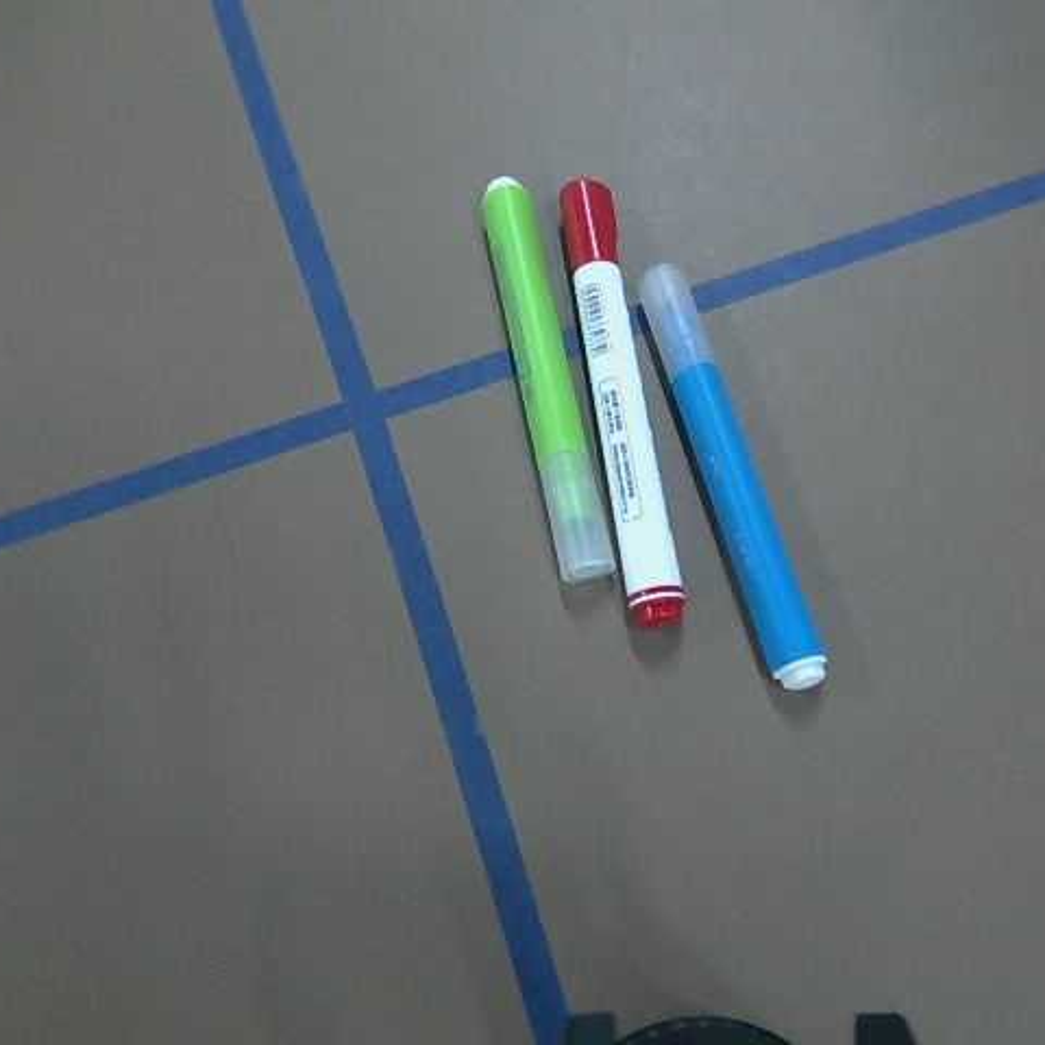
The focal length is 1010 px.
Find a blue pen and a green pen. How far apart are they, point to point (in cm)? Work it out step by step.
Blue pen: pixel (795, 654), depth: about 26.9 cm
Green pen: pixel (510, 216), depth: about 31.4 cm
Difference in the image plane: about 15.4 cm
Depth difference = 31.4 - 26.9 = 4.5 cm
Straight-line distance = sqrt(difference in the image plane^2 + depth difference^2) = sqrt(15.4^2 + 4.5^2) = 16.0 cm
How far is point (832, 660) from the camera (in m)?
0.281
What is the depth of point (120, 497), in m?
0.295
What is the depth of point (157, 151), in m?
0.335
